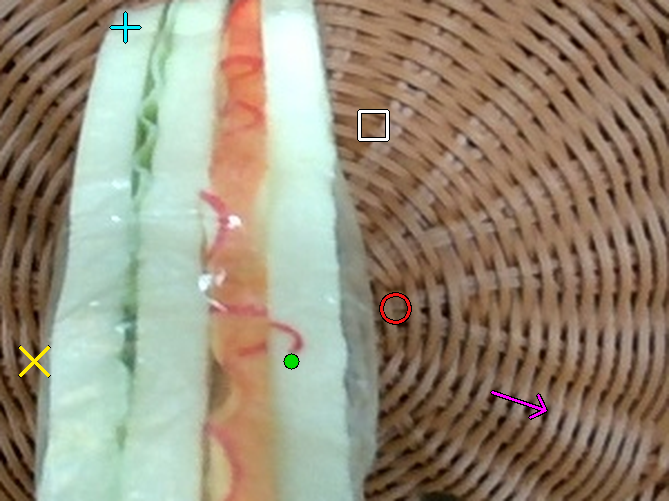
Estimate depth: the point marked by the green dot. ~14 cm
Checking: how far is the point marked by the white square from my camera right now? ~21 cm
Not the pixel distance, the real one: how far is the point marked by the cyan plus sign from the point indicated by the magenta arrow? ~14 cm
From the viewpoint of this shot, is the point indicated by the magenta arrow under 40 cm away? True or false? True
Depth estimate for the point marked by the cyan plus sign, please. ~18 cm
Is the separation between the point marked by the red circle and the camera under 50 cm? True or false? True
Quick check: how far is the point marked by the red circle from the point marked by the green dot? ~9 cm
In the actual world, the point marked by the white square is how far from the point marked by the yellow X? ~11 cm
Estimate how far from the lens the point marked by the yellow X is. ~22 cm
